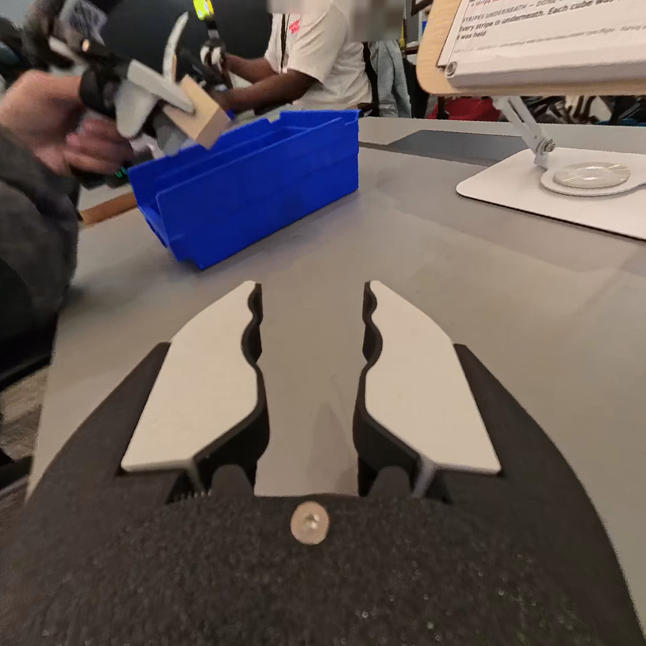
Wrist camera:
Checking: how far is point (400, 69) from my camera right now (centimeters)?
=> It's about 113.7 cm away.
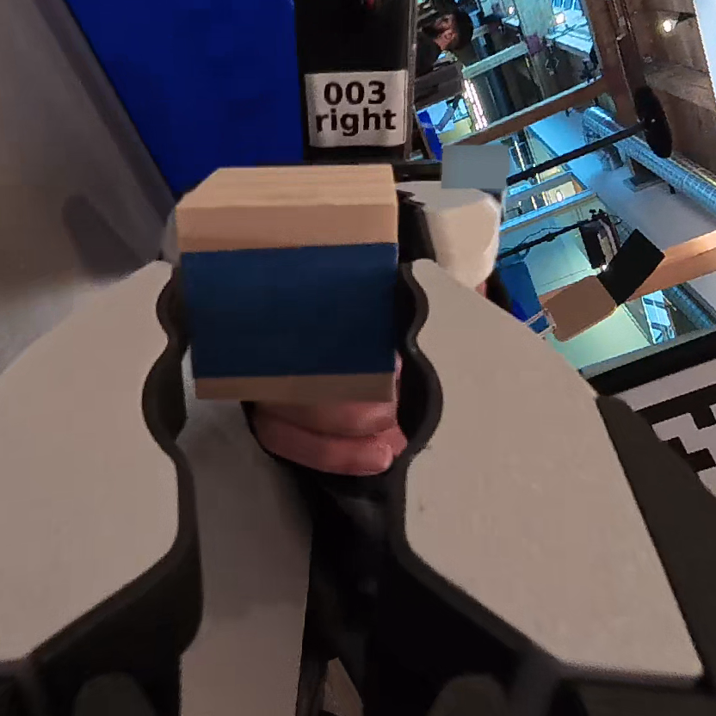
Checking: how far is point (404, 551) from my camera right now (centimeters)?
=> It's about 7.4 cm away.
